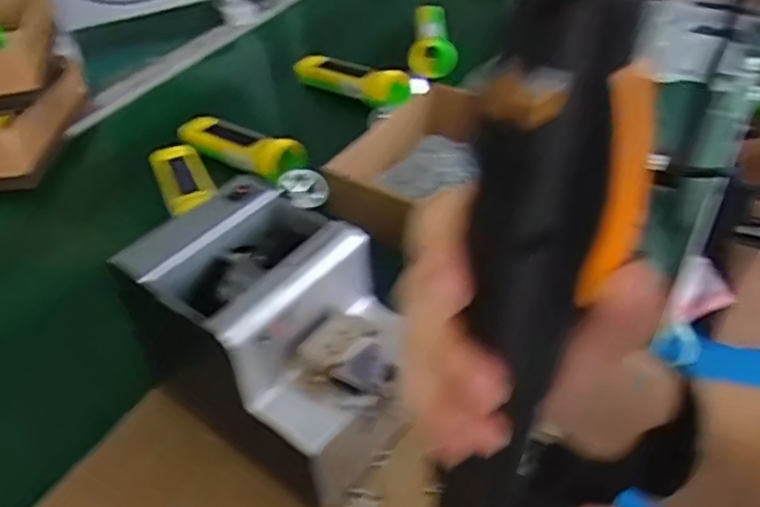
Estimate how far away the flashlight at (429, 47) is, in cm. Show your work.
Edge pixels: (432, 4), (432, 80)
Actual span ≈ 10.8 cm
Apparent span = 80 − 4 = 76 px
Focal length ≈ 680 px
Distance from the camera = focal length × actual span ÷ apparent span = 680 × 10.8 ÷ 76 = 96.6 cm
